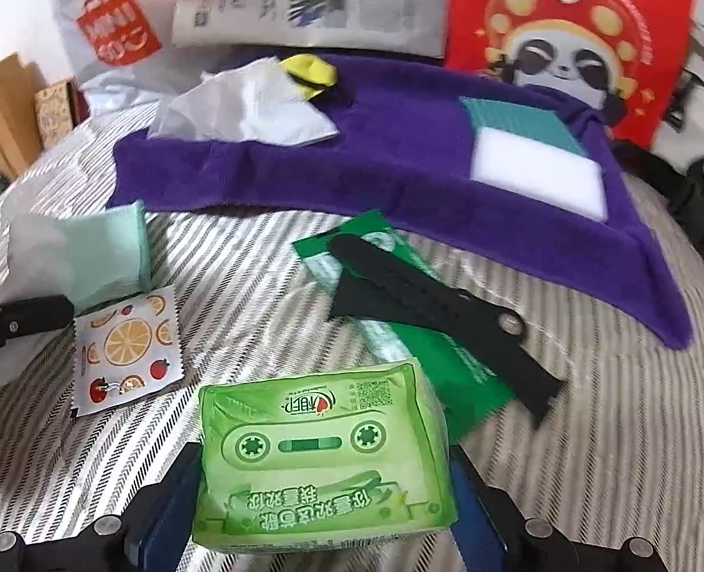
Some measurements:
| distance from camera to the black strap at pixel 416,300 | 17.2 centimetres |
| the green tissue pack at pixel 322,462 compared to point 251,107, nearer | the green tissue pack at pixel 322,462 |
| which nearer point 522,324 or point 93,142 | point 522,324 |
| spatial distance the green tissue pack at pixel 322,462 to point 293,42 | 39.3 centimetres |
